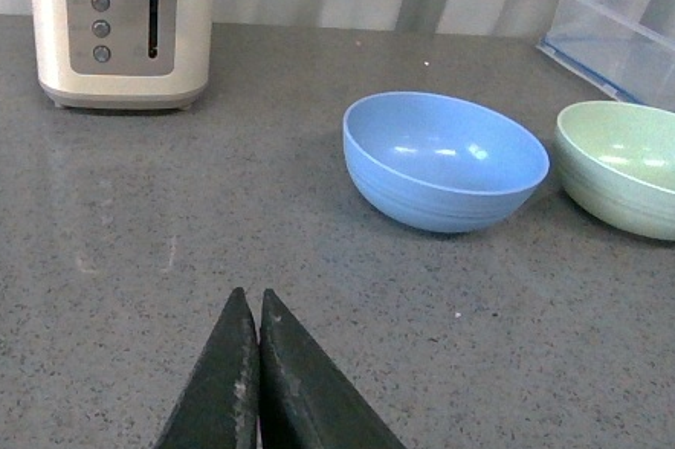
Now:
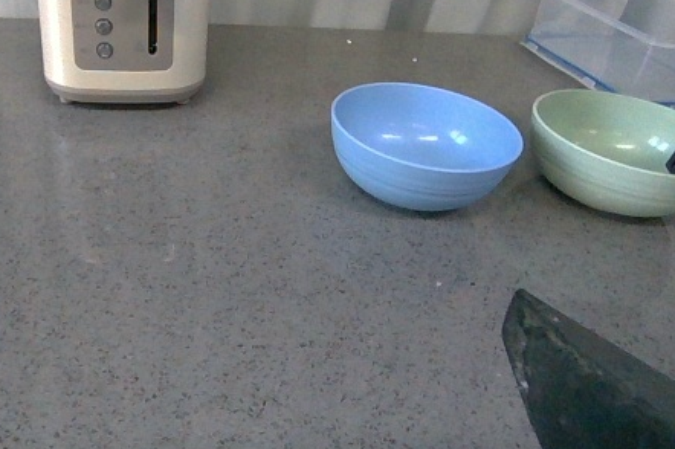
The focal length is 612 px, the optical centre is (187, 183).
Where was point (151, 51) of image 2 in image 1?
[152, 54]
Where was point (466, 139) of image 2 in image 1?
[486, 155]
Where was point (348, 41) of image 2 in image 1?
[358, 43]
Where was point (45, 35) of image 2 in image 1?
[39, 37]
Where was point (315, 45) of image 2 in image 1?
[322, 46]
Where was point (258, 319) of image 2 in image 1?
hidden
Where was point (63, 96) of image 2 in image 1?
[58, 101]
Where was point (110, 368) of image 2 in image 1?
[103, 411]
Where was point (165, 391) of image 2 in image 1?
hidden
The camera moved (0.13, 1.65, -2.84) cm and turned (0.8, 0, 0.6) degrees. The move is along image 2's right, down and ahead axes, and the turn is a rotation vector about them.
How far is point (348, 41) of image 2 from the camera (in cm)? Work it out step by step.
Match in image 1: (358, 43)
Lens distortion: small
Corrected for the turn = (358, 43) rotated by (-0.8, 0, -0.6) degrees = (356, 50)
Parallax in y = 50 − 41 = 9 px, too small to triangulate
Depth by eye ≈ 75.4 cm
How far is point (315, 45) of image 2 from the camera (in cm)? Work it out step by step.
Match in image 1: (322, 46)
Lens distortion: small
Corrected for the turn = (322, 46) rotated by (-0.8, 0, -0.6) degrees = (320, 54)
Parallax in y = 54 − 45 = 9 px, too small to triangulate
Depth by eye ≈ 73.9 cm
